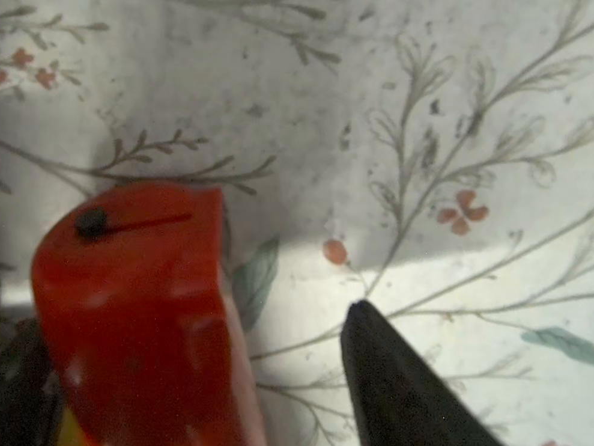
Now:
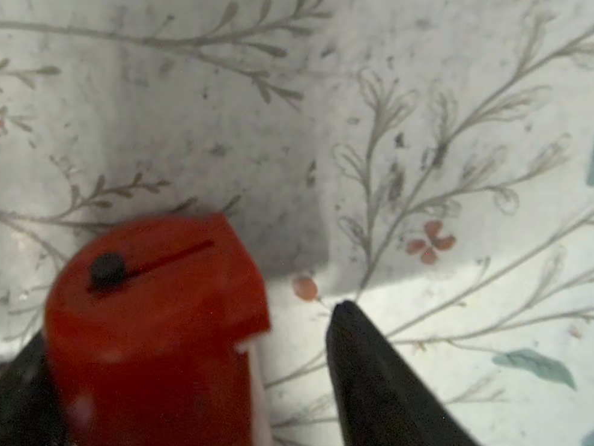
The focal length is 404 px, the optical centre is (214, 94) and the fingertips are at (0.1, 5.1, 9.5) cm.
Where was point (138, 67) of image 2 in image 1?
[182, 26]
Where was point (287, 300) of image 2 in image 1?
[317, 262]
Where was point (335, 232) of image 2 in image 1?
[367, 196]
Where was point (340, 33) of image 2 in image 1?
out of view
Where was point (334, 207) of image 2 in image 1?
[366, 171]
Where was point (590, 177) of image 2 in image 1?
out of view
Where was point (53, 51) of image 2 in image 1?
[103, 8]
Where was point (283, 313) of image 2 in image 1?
[312, 275]
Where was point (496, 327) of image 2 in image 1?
[526, 303]
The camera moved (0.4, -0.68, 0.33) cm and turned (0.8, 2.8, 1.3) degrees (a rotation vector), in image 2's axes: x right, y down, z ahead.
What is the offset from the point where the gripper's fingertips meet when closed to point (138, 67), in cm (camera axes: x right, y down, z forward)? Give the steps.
Same point in image 1: (182, 26)
Lens distortion: small, but non-square pixels can throw off triangulation
Depth ≈ 8.0 cm
Right of the camera = (x − centre x) × depth / focal length = (138 − 214) × 8.0 / 404 = -1.5 cm
Down from the camera = (y − centre y) × depth / focal length = (67 − 94) × 8.0 / 404 = -0.5 cm
From the fingertips = (right, down, depth) − fingertips = (-1.5, -0.5, 8.0) − (0.1, 5.1, 9.5) = (-1.6, -5.6, -1.5) cm
Would the fingertips close on that exact spot? no
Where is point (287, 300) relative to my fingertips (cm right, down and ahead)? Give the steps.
Same point in image 1: (317, 262)
Lens distortion: small
Corrected for the turn = (317, 262) rotated by (-0.8, -2.8, -1.3) degrees = (301, 265)
Shift in y = 265 − 300 = -35 px
Pixels from centre = 265 − 94 = 171 px
Depth = (focal length × move down − pixels from centre × move ahead) / shift = (404 × (-0.68) − 171 × 0.33) / (-35) = (-274.72 − 56.43) / (-35) = -331.15 / (-35) = 9.5 cm
Right of the camera ≈ 1.7 cm
Down from the camera ≈ 4.5 cm
From the fingertips = (right, down, depth) − fingertips = (1.7, 4.5, 9.5) − (0.1, 5.1, 9.5) = (1.6, -0.6, 0.0) cm
Would the fingertips close on that exact spot? yes
